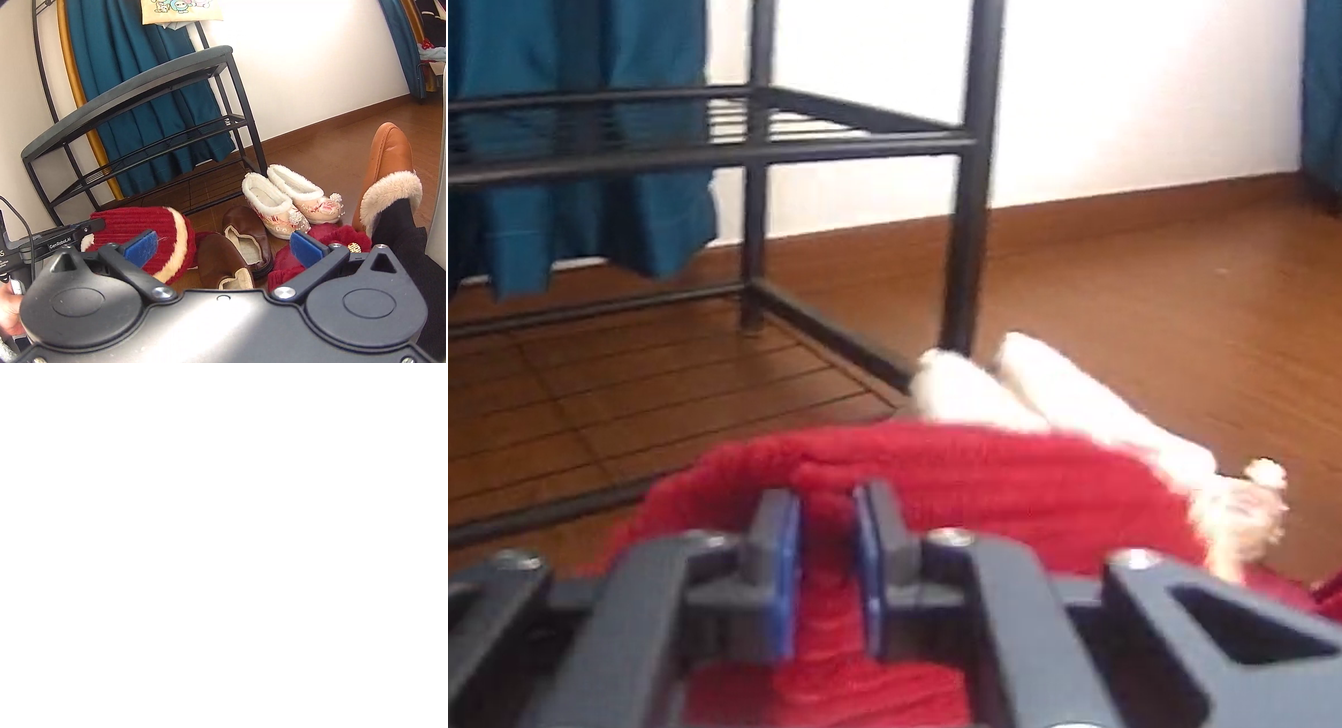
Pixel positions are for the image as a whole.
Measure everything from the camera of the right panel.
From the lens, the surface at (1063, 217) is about 51 inches away.
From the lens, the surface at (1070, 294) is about 43 inches away.
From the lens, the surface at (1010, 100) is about 46 inches away.
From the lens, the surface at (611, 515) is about 22 inches away.
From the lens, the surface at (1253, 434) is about 30 inches away.
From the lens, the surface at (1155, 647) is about 3 inches away.
